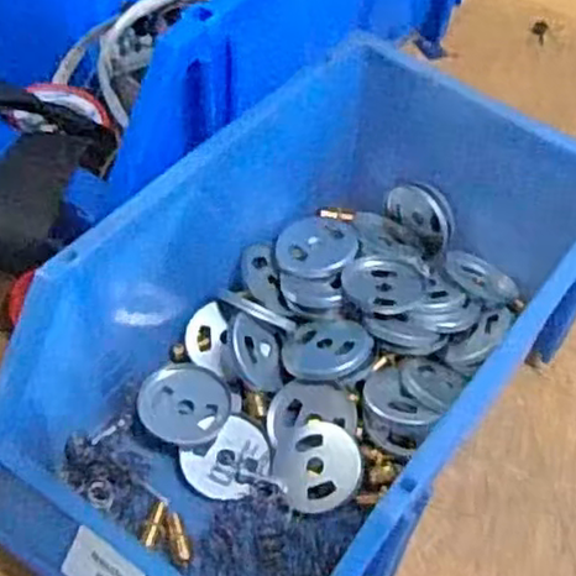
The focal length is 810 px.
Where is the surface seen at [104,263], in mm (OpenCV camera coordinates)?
(-88, -10, 400)

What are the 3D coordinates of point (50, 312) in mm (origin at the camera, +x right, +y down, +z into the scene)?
(-110, 12, 383)

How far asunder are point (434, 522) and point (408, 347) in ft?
0.350

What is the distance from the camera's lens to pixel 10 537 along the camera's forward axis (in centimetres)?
39.1

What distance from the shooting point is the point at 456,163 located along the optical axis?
0.512 m

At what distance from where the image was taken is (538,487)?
0.462 meters

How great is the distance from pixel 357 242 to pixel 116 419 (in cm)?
18.7

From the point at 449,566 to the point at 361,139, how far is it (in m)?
0.275

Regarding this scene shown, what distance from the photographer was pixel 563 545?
0.438 m

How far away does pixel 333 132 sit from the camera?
0.526 m

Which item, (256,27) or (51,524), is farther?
(256,27)

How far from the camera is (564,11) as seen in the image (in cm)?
78.0

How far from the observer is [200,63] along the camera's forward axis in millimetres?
436

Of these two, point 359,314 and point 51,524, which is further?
point 359,314

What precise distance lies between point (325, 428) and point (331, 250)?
0.421ft

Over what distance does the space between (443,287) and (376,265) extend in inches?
1.72

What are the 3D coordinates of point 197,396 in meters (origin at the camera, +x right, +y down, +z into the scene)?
(-0.052, 0.062, 0.463)

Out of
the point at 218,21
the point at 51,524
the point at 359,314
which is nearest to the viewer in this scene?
the point at 51,524

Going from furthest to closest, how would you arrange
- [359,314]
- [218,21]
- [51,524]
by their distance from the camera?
[359,314], [218,21], [51,524]

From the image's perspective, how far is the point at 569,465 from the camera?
18.63 inches

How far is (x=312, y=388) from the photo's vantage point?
18.41 inches

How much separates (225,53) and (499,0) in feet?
1.434

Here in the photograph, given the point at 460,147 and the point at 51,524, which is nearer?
the point at 51,524
